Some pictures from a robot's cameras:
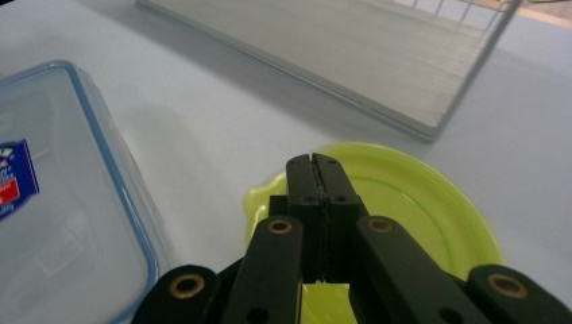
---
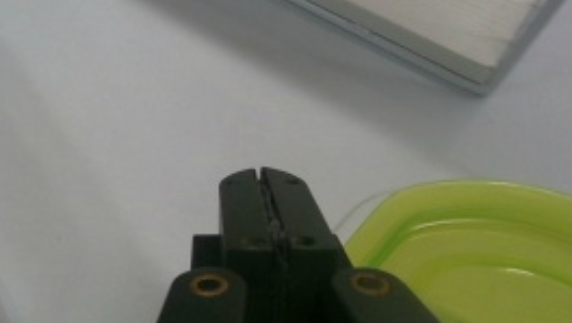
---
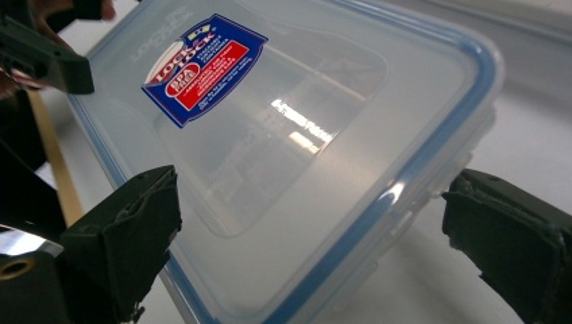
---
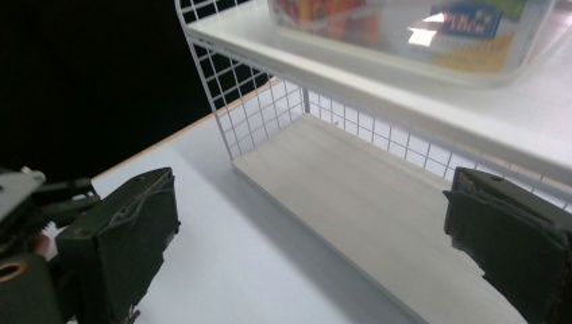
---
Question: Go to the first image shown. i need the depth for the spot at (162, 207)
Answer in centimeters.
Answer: Close to 21.1 cm.

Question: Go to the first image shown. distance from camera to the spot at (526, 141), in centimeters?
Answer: About 22.6 cm.

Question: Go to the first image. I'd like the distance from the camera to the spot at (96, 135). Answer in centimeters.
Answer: About 16.1 cm from the camera.

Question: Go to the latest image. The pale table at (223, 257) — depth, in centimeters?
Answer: 32.7 cm or so.

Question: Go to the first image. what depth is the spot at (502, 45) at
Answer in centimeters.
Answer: That's 29.3 cm.

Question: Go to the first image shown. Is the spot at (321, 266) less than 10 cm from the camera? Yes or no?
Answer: Yes

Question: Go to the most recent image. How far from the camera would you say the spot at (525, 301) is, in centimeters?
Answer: The camera is 6.6 cm from the spot at (525, 301).

